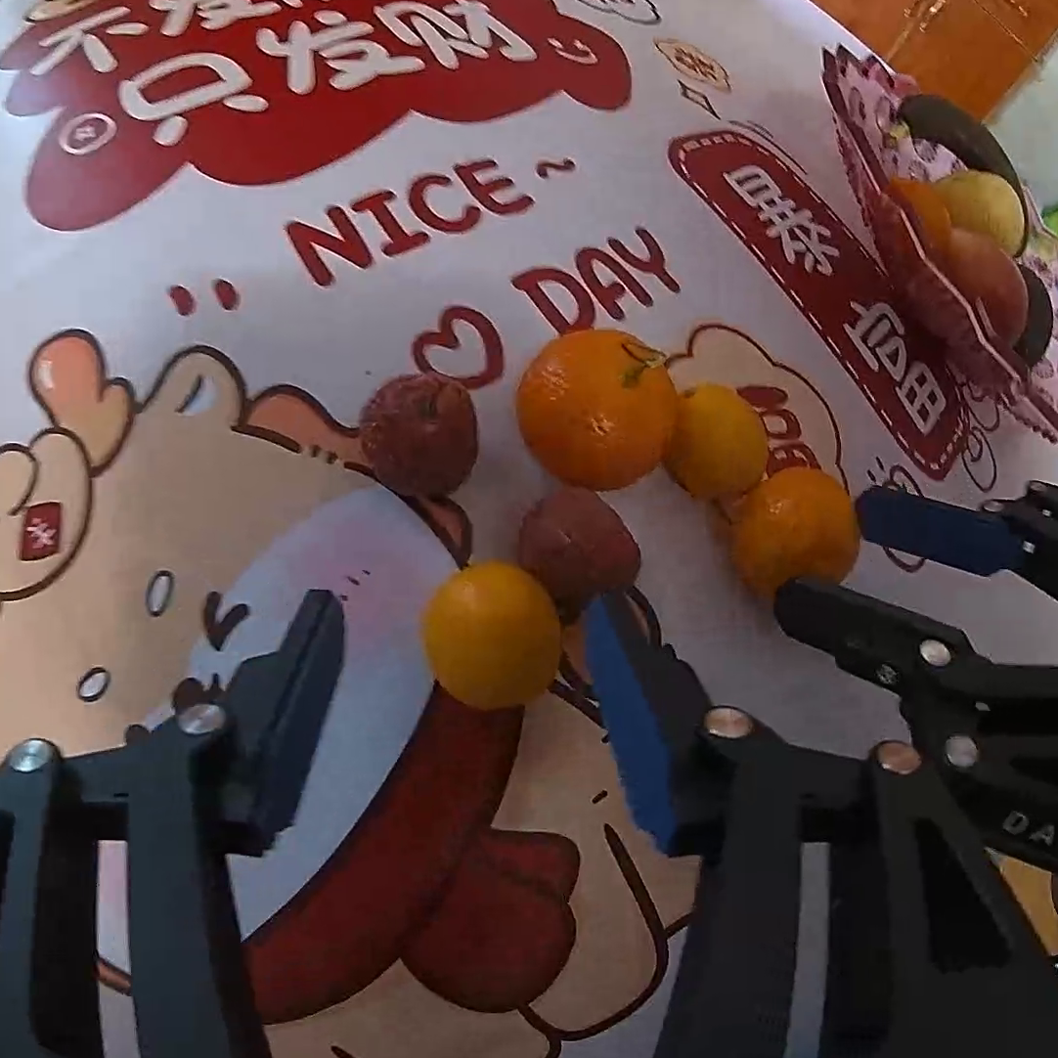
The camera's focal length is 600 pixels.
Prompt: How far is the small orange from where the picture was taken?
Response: Approximately 12.7 cm.

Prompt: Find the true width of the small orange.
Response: Approximately 3.2 cm.

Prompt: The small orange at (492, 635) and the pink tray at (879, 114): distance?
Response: Approximately 38.3 cm.

